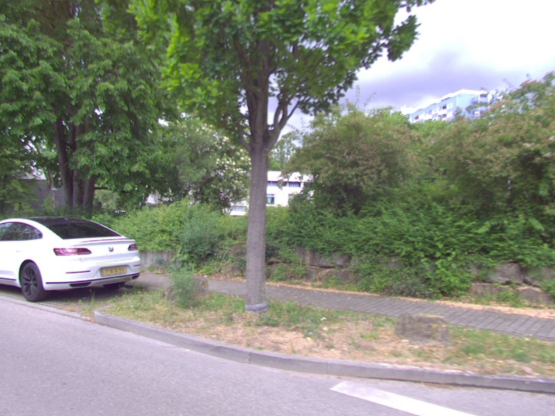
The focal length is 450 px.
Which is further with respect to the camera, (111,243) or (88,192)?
(88,192)

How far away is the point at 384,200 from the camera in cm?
877

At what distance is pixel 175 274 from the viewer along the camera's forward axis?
33.8 feet

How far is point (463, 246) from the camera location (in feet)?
24.4

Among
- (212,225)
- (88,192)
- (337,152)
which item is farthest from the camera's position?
(88,192)

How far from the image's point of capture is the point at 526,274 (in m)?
6.86

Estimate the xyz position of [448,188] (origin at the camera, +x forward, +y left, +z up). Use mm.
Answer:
(8074, -2952, 322)

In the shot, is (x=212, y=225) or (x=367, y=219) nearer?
(x=367, y=219)

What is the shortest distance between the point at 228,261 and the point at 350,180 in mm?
3328

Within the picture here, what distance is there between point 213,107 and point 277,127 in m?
1.10

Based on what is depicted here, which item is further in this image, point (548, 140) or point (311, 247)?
point (311, 247)

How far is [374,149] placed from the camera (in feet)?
28.3

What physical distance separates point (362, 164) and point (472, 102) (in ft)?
7.04

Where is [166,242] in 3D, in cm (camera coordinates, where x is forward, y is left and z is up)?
(1074, 266, -80)

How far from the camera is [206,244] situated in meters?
10.4

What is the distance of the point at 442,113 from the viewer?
7691 millimetres

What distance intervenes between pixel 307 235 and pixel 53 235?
4.68 m

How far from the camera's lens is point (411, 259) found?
7864 mm

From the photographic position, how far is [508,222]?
7.33 metres

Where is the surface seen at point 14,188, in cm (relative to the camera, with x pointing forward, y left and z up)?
(4878, 2916, 214)

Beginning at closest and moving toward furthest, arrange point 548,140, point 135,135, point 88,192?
point 548,140 < point 135,135 < point 88,192

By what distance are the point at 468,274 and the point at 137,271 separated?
18.2ft

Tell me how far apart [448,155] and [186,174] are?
812 centimetres
